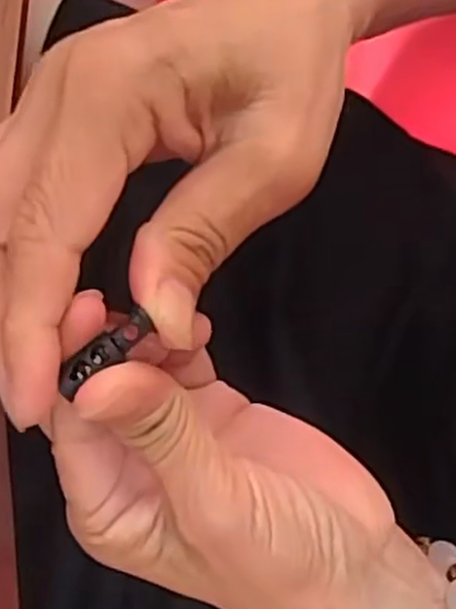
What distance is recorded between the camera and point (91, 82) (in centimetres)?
17.8

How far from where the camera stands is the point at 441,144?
482 mm

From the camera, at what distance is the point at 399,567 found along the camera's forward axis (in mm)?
233

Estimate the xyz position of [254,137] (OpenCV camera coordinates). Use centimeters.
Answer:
(0.6, -4.1, 19.7)

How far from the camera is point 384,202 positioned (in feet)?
1.443

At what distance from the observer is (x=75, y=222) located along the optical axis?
0.586ft

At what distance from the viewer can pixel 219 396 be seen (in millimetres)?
261

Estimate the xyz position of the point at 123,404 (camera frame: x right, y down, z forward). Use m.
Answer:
(-0.026, 0.025, 0.188)

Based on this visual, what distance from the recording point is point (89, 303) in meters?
0.187

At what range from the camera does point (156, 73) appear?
7.11 inches

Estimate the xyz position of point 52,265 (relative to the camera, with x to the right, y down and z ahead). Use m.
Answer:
(-0.041, -0.009, 0.178)

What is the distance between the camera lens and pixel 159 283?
191 mm
